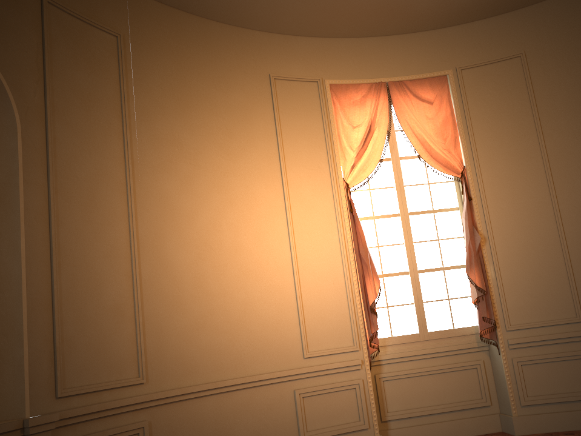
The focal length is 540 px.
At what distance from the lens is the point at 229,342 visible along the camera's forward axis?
4.53 m

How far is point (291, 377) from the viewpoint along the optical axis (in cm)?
473

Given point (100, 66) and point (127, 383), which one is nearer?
point (127, 383)

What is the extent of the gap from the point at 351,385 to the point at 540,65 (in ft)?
12.4

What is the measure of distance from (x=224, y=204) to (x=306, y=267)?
0.98 metres

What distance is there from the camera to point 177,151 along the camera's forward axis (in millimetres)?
4691

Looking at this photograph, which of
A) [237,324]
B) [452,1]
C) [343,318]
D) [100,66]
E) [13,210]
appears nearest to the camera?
[13,210]

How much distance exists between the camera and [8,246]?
11.1ft

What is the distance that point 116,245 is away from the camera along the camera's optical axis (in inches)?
159

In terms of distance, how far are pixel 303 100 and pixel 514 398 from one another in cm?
359

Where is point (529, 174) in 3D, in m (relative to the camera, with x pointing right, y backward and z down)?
(2.42, -5.37, -0.44)

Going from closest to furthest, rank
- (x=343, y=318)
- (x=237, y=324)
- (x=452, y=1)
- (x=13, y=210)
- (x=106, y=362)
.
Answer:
1. (x=13, y=210)
2. (x=106, y=362)
3. (x=237, y=324)
4. (x=343, y=318)
5. (x=452, y=1)

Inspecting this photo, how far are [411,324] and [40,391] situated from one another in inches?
137

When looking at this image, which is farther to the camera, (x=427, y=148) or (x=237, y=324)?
(x=427, y=148)

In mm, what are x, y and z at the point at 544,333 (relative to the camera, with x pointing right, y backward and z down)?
(2450, -5064, 1110)

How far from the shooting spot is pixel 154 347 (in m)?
4.06

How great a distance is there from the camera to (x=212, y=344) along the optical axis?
14.5 ft

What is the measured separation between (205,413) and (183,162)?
2091mm

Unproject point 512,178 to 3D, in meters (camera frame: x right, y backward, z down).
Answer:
(2.26, -5.42, -0.40)

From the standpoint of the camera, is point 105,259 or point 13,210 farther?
point 105,259

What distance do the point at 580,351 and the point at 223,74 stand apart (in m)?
4.27

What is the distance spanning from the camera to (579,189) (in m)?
5.17

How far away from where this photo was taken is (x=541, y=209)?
17.3ft
